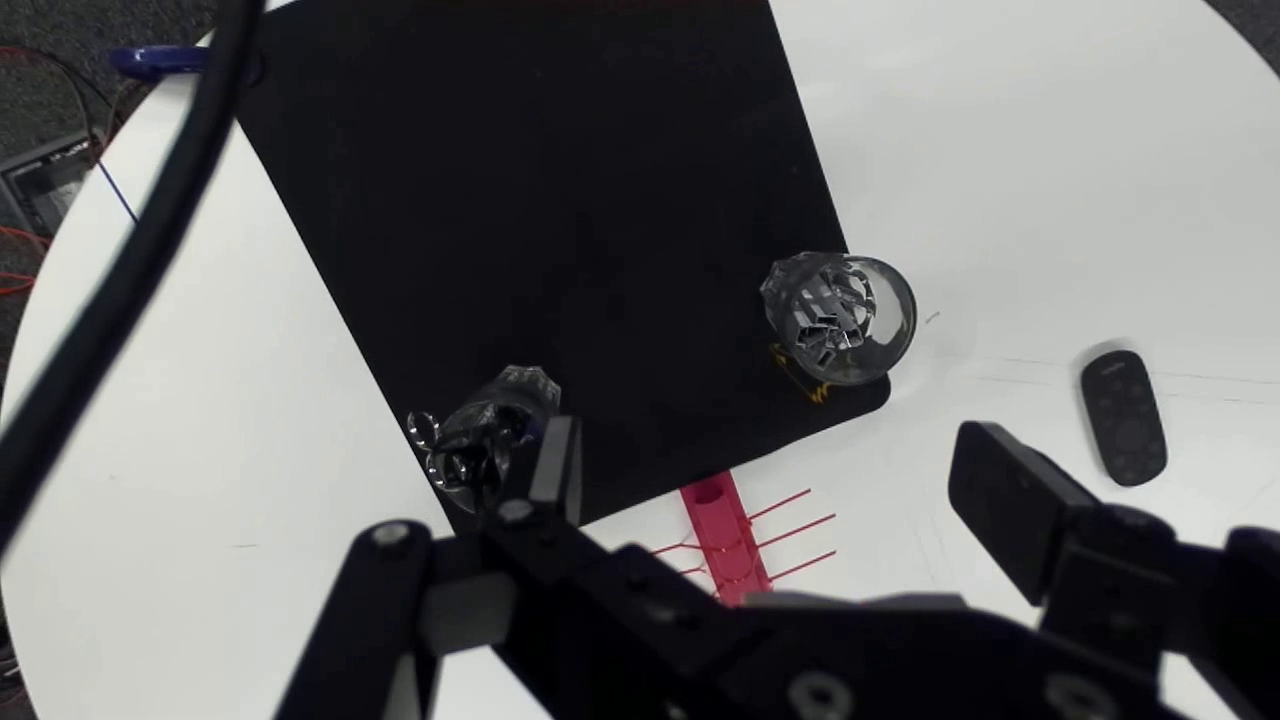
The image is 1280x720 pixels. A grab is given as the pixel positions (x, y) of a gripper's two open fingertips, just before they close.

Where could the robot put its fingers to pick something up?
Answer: [[797, 375], [886, 255]]

